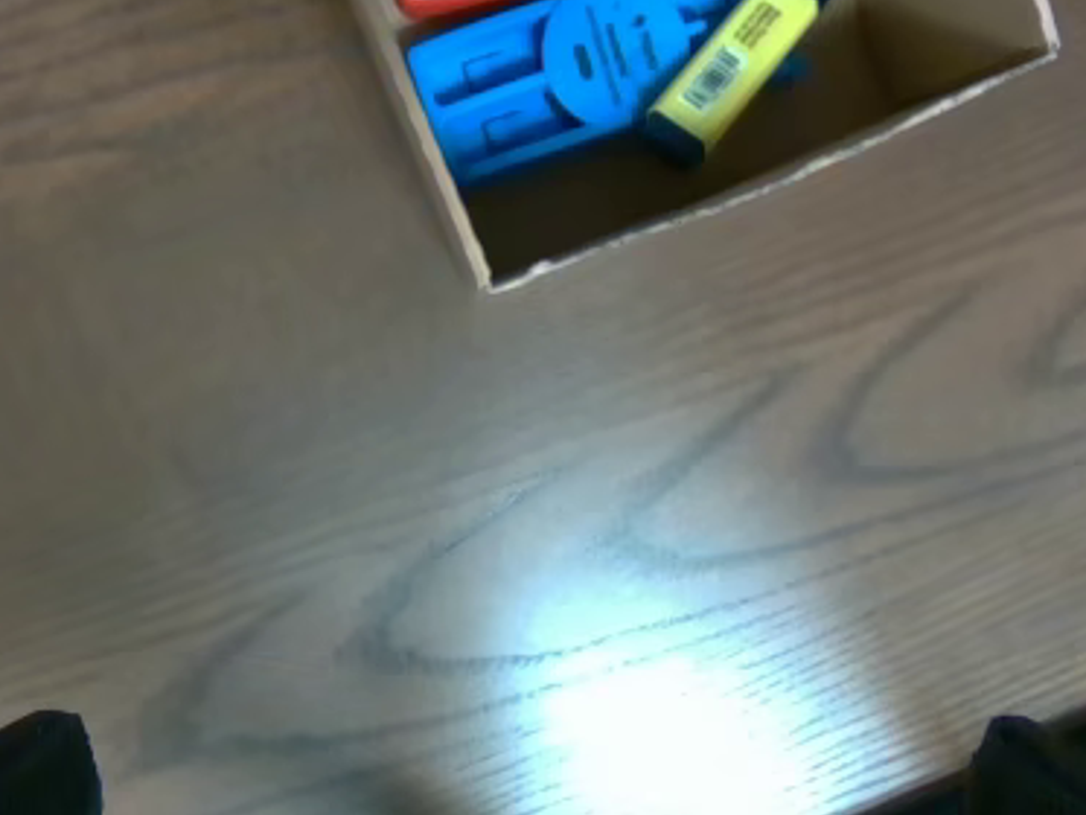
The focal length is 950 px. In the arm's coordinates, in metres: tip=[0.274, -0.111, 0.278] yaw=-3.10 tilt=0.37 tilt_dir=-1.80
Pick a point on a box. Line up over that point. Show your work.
Box: pixel (933, 27)
Where the gripper would land: (444, 440)
Error right in the picture ≈ 0.172 m
Error up in the picture ≈ 0.154 m
Picture right, in the arm's axes = (cos(yaw), sin(yaw)) = (cos(-3.10), sin(-3.10)) = (-0.999, -0.042)
Picture up, in the arm's axes = (-sin(yaw), cos(yaw)) = (0.042, -0.999)
Move = error right × picture right + error up × picture up = 0.172 × (-0.999, -0.042) + 0.154 × (0.042, -0.999) = (-0.165, -0.161) m
Target = tip + move = (0.274, -0.111) + (-0.165, -0.161) = (0.109, -0.272) m
Distance to move = √((-0.165)² + (-0.161)²) = 0.231 m
Lined up to begin with (within 0.02 m)? 0.231 ≥ 0.02, so no
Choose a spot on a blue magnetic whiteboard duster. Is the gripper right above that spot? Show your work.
Blue magnetic whiteboard duster: pixel (537, 80)
Where the gripper would land: (444, 440)
Error right in the picture ≈ 0.032 m
Error up in the picture ≈ 0.135 m
Picture right, in the arm's axes = (cos(yaw), sin(yaw)) = (cos(-3.10), sin(-3.10)) = (-0.999, -0.042)
Picture up, in the arm's axes = (-sin(yaw), cos(yaw)) = (0.042, -0.999)
Move = error right × picture right + error up × picture up = 0.032 × (-0.999, -0.042) + 0.135 × (0.042, -0.999) = (-0.026, -0.136) m
Target = tip + move = (0.274, -0.111) + (-0.026, -0.136) = (0.248, -0.247) m
Distance to move = √((-0.026)² + (-0.136)²) = 0.138 m
Lined up (within 0.02 m)? 0.138 ≥ 0.02, so no
